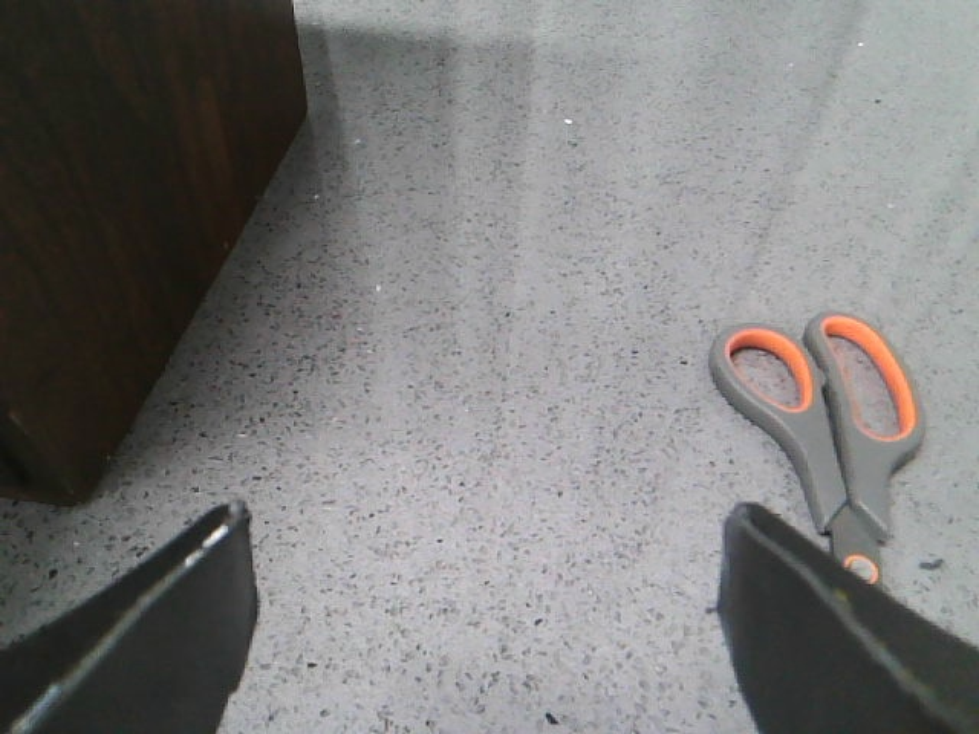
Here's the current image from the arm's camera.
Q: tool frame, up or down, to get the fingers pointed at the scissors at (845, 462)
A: down
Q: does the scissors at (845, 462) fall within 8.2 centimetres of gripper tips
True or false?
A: false
